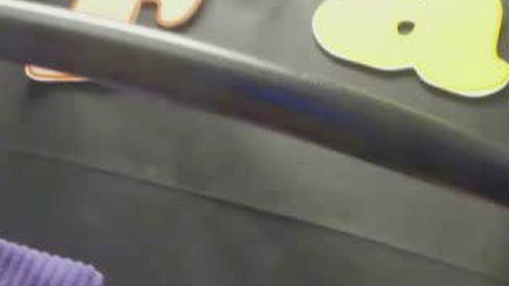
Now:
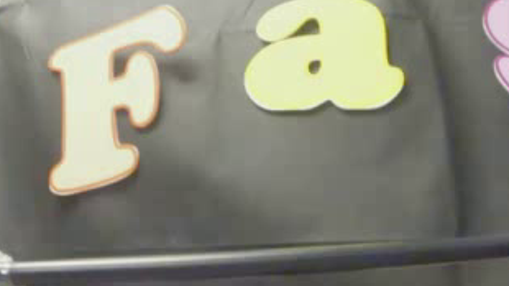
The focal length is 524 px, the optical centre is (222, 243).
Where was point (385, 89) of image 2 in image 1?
[484, 79]
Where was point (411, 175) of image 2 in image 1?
hidden
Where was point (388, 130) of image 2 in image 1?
[475, 126]
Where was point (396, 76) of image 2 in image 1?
[502, 70]
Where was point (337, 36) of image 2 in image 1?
[442, 7]
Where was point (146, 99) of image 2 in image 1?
out of view
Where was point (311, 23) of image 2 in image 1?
out of view
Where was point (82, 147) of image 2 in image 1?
hidden
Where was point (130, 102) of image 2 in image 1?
out of view
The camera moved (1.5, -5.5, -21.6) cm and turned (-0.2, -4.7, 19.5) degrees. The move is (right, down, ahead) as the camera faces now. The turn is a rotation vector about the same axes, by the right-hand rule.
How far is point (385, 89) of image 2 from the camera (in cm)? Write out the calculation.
In image 1: (484, 79)
Lens distortion: too large to triangulate
Depth ≈ 72.1 cm
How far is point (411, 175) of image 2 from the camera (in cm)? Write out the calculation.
In image 1: hidden, so can't triangulate
Depth ≈ 67.8 cm
